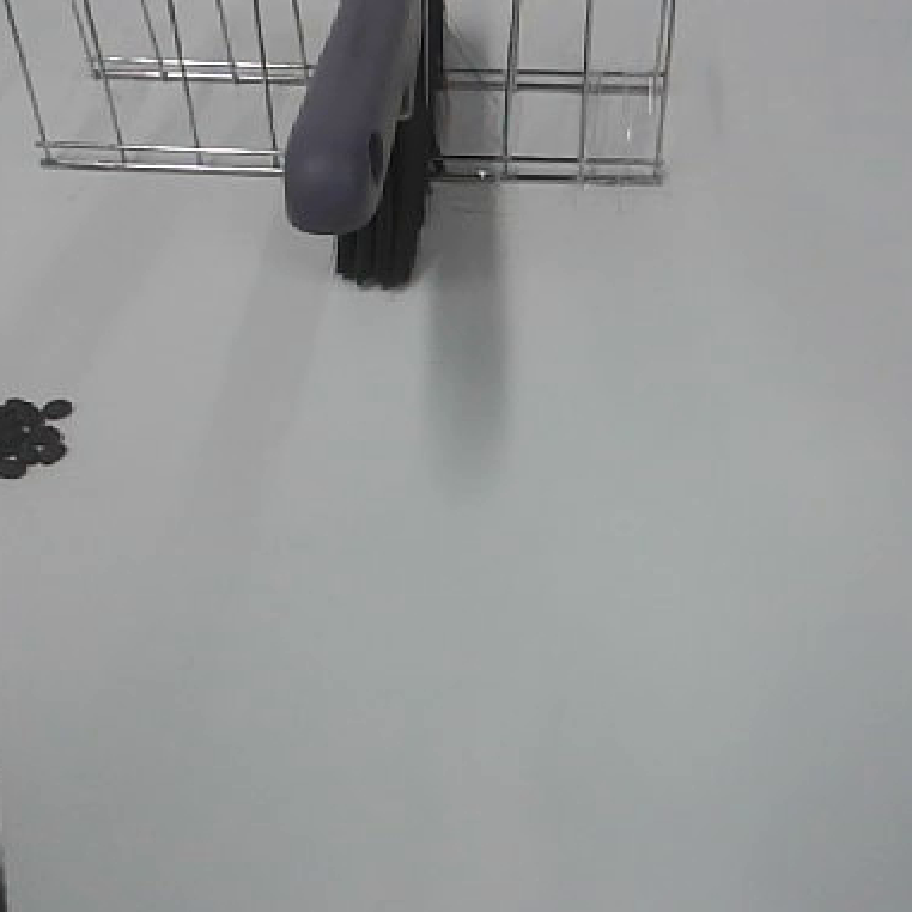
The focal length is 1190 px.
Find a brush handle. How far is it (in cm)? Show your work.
Pixel: (367, 70)
Edge pixels: (305, 99), (395, 125)
Span in the image = √((395 − 305)² + (125 − 99)²) = 94 px
Physical span ≈ 2.8 cm
Depth = focal length × physical span ÷ span in the image = 1190 × 2.8 ÷ 94 = 35.4 cm
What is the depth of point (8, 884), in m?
0.357
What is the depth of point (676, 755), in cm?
38.3
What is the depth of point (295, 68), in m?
0.642
